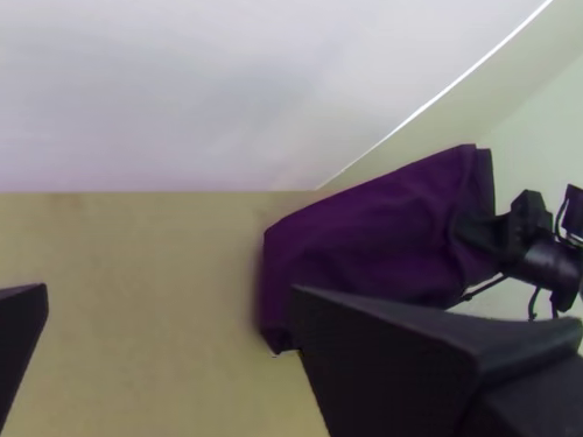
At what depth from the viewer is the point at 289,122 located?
0.768 metres

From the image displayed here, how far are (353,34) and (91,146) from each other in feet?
1.480

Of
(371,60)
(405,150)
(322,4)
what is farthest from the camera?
(405,150)

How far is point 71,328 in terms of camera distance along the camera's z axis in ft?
1.056

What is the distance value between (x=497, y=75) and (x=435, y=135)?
0.326 metres

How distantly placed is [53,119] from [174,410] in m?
0.380

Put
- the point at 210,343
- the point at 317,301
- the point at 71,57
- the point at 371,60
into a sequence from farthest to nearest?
the point at 371,60 > the point at 210,343 > the point at 71,57 > the point at 317,301

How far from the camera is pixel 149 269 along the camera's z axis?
0.424 m

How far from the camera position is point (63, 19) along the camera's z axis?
0.314 m

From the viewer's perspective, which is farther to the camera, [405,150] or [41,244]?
[405,150]

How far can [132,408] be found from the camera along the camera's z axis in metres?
0.331

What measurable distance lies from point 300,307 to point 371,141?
1.032m

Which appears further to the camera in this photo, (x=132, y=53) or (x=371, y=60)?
(x=371, y=60)

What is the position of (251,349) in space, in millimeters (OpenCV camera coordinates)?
(-43, 162, 484)

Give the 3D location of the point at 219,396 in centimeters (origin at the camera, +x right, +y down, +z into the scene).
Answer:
(-6.9, 20.0, 41.5)

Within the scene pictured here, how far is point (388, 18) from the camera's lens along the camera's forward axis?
0.606 meters

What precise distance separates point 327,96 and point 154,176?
359mm

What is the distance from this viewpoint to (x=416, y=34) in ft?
2.283

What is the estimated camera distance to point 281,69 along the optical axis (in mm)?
598

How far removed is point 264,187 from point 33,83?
68.2 cm

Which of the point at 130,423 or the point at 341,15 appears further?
the point at 341,15

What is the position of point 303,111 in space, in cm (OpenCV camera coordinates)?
(2.9, -20.1, 75.2)

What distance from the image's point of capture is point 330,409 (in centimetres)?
9.2
